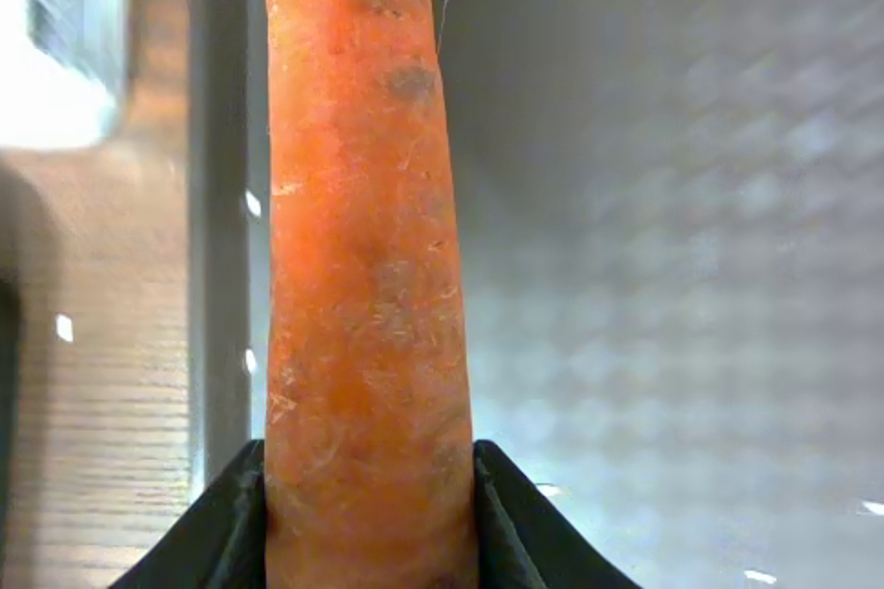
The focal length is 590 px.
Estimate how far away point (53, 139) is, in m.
0.19
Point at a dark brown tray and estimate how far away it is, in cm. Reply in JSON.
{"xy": [697, 206], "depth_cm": 18.8}
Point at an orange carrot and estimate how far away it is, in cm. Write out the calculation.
Pixel: (365, 243)
Edges: (272, 260), (458, 260)
Size in pixels = 458 - 272 = 186 px
Real size ~ 2.8 cm
Depth = focal length * real size / size in pixels = 590 * 2.8 / 186 = 8.9 cm
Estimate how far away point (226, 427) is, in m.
0.19
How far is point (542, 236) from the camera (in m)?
0.19
